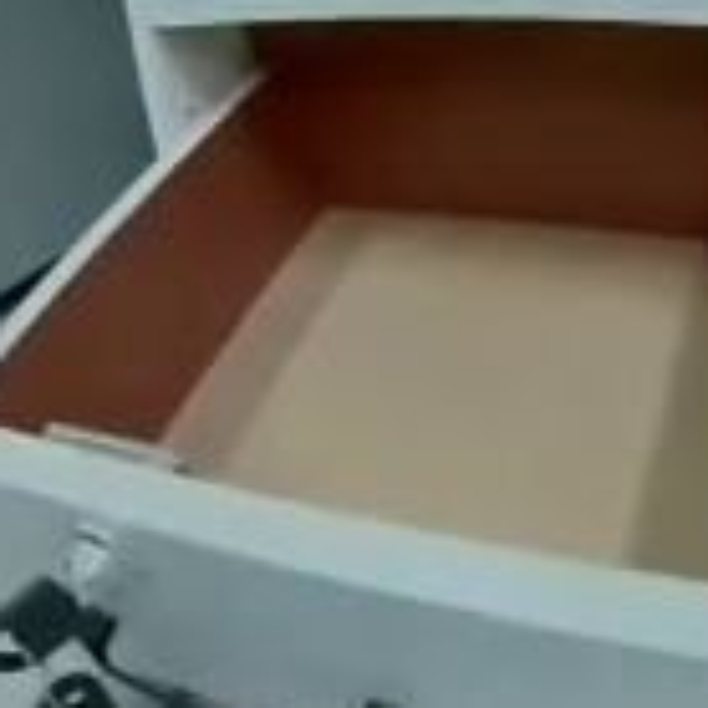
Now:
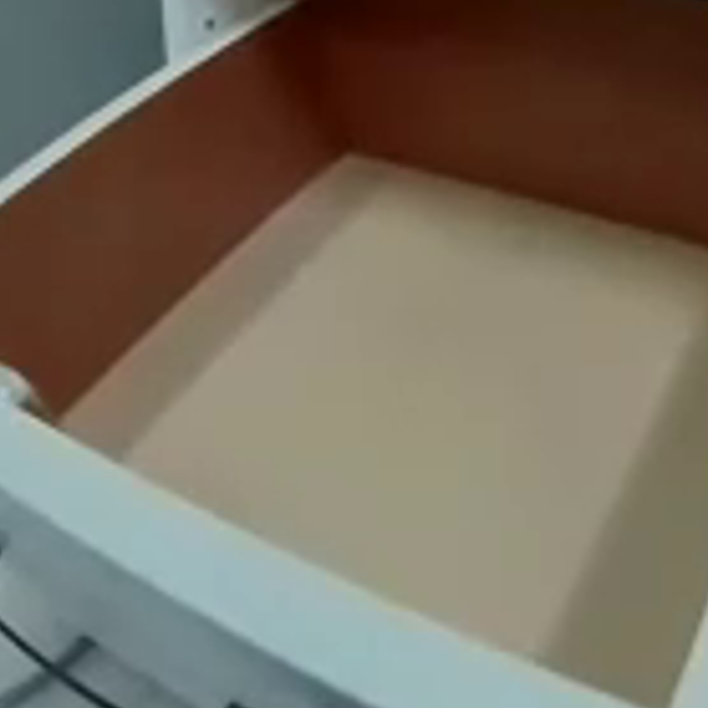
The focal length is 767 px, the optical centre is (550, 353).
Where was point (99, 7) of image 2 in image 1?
[53, 105]
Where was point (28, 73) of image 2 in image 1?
out of view
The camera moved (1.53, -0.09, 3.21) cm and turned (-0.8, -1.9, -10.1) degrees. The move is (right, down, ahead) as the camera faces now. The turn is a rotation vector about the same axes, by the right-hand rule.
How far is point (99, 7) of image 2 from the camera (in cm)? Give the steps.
Same point in image 1: (53, 105)
Lens distortion: too large to triangulate
Estimated depth ≈ 62.1 cm
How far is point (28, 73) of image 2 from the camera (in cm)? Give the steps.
Same point in image 1: out of view, so can't triangulate
Estimated depth ≈ 57.5 cm
